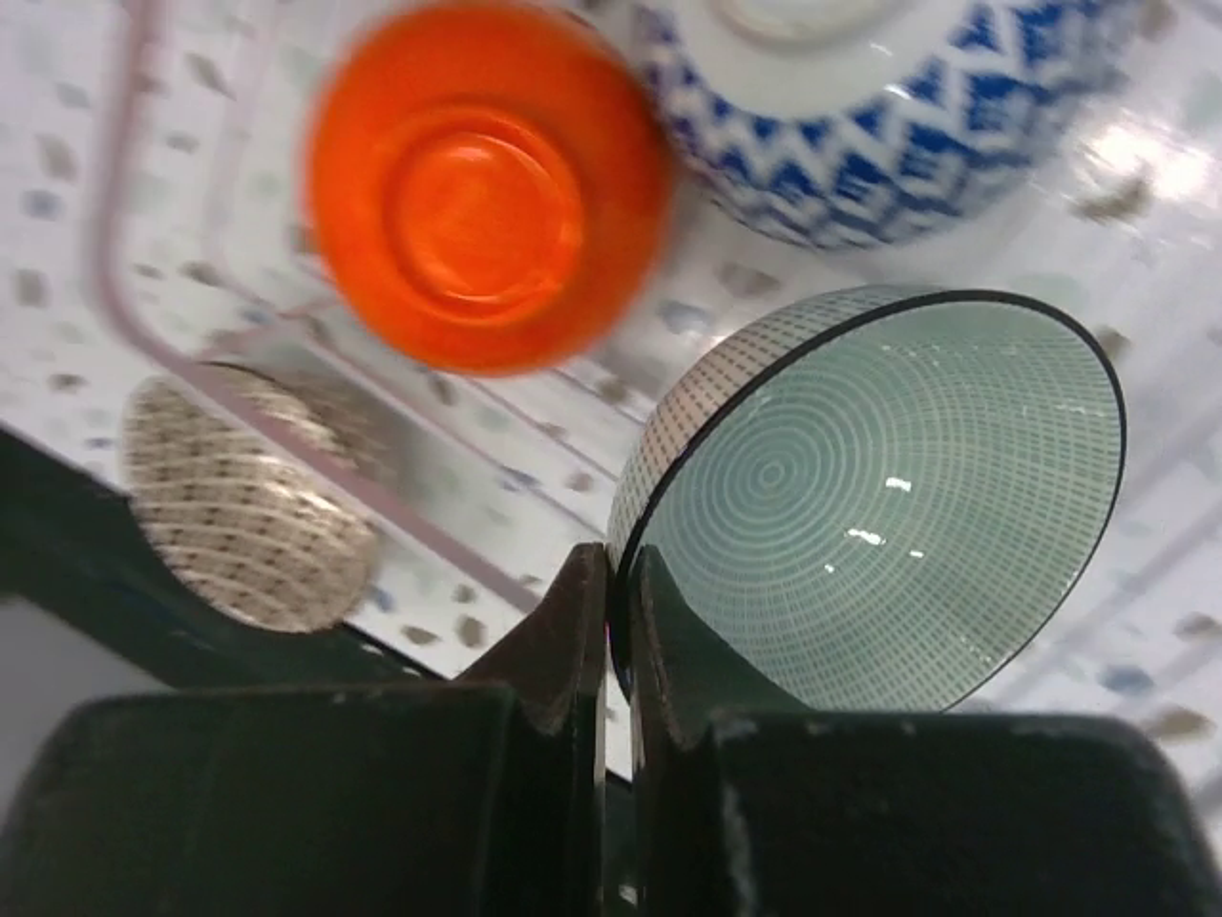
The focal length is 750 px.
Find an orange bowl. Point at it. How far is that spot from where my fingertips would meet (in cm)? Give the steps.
Where the fingertips would meet: at (619, 560), depth ≈ 14.9 cm
Orange bowl: at (493, 167), depth ≈ 17.5 cm
Forward = object depth − fingertip depth = 17.5 − 14.9 = 2.6 cm
Right of the fingertips ≈ -3.0 cm
Down from the fingertips ≈ -8.9 cm
Straight-line distance = √(forward² + right² + down²) = √(2.6² + (-3.0)² + (-8.9)²) = 9.7 cm
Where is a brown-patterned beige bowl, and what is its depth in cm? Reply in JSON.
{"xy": [243, 526], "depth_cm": 32.5}
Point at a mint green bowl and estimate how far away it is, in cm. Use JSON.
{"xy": [871, 488], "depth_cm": 17.5}
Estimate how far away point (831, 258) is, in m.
0.252
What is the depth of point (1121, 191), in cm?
22.1
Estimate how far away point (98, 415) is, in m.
0.384
